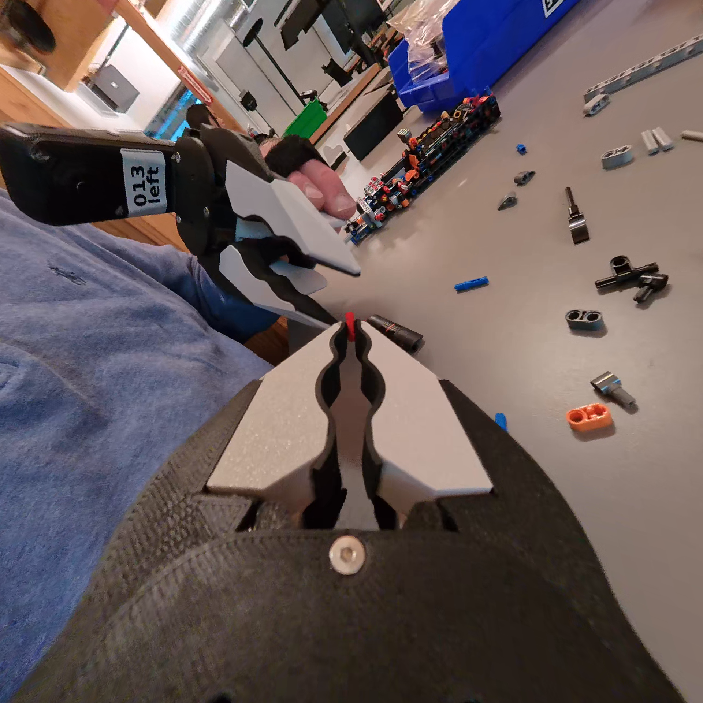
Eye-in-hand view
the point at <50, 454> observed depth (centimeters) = 16.3
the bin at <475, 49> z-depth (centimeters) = 37.6
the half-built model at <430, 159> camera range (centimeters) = 36.1
